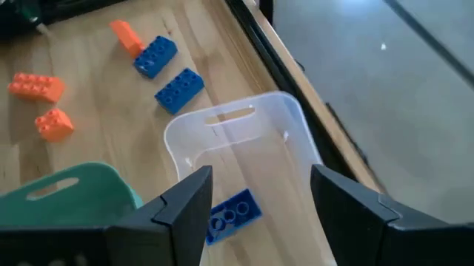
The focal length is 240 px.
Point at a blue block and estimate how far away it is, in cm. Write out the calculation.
Position in the image: (235, 213)
Edge pixels: (220, 204), (235, 230)
Size in pixels = sqrt((235 - 220)^2 + (230 - 204)^2) = 30 px
Actual size: about 3.1 cm
Depth = focal length * actual size / size in pixels = 240 * 3.1 / 30 = 24.8 cm
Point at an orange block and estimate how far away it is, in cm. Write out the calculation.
Position in the image: (55, 126)
Edge pixels: (46, 113), (61, 138)
Size in pixels = sqrt((61 - 46)^2 + (138 - 113)^2) = 29 px
Actual size: about 3.8 cm
Depth = focal length * actual size / size in pixels = 240 * 3.8 / 29 = 31.4 cm
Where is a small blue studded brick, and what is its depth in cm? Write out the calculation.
Position in the image: (155, 56)
Edge pixels: (140, 73), (170, 40)
Size in pixels = sqrt((170 - 140)^2 + (73 - 40)^2) = 45 px
Actual size: about 6.6 cm
Depth = focal length * actual size / size in pixels = 240 * 6.6 / 45 = 35.2 cm
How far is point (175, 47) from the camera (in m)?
0.374
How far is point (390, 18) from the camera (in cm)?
156.0
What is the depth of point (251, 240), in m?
0.269
